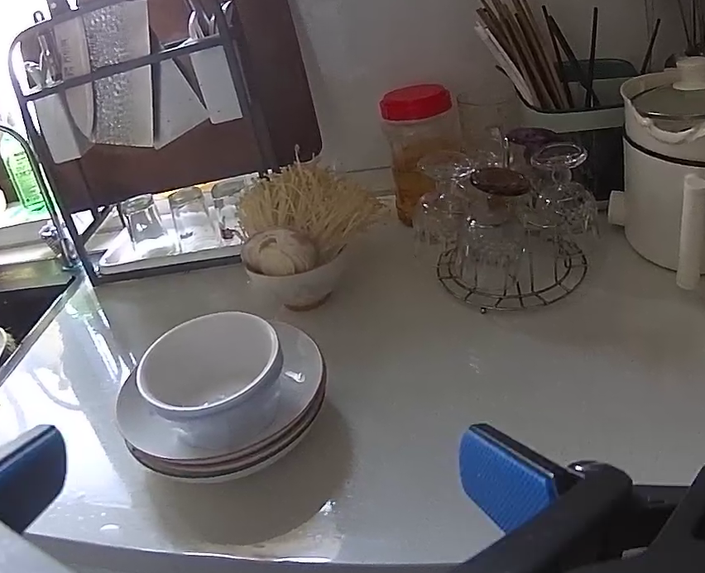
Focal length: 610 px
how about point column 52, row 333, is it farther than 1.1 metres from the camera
no

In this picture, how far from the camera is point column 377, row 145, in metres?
0.850 metres.

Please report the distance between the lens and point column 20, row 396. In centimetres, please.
Close to 62.6 centimetres.

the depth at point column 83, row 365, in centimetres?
Roughly 66.1 centimetres.

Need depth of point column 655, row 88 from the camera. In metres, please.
Approximately 0.581 metres.

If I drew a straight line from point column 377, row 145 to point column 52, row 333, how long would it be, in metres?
About 0.513 metres.

